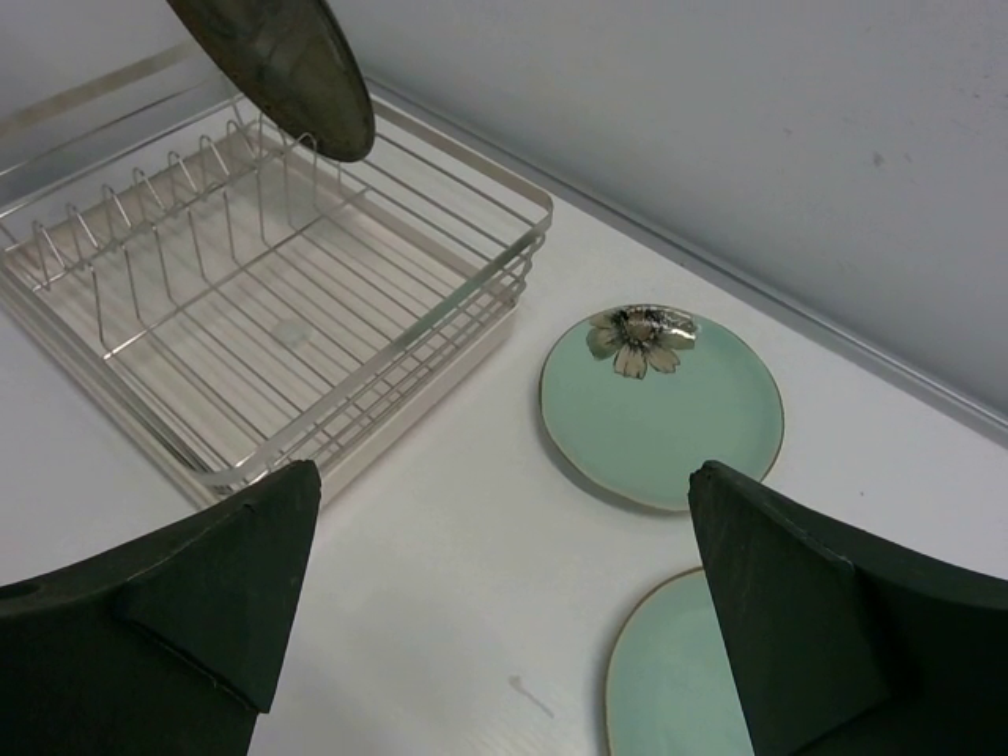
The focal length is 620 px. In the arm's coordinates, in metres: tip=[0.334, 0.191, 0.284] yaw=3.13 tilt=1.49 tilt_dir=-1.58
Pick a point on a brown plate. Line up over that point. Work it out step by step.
Brown plate: pixel (284, 63)
Where the gripper would land: (496, 699)
Gap right in the image ~ -0.159 m
Gap up in the image ~ 0.380 m
Image right, in the arm's axes = (cos(yaw), sin(yaw)) = (cos(3.13), sin(3.13)) = (-1.000, 0.012)
Image up, in the arm's axes = (-sin(yaw), cos(yaw)) = (-0.012, -1.000)
Move = gap right * image right + gap up * image up = -0.159 * (-1.000, 0.012) + 0.380 * (-0.012, -1.000) = (0.154, -0.382) m
Target = tip + move = (0.334, 0.191) + (0.154, -0.382) = (0.488, -0.191) m
Length of the move = sqrt(0.154**2 + (-0.382)**2) = 0.412 m
Lined up to begin with (within 0.02 m)? 0.412 >= 0.02, so no
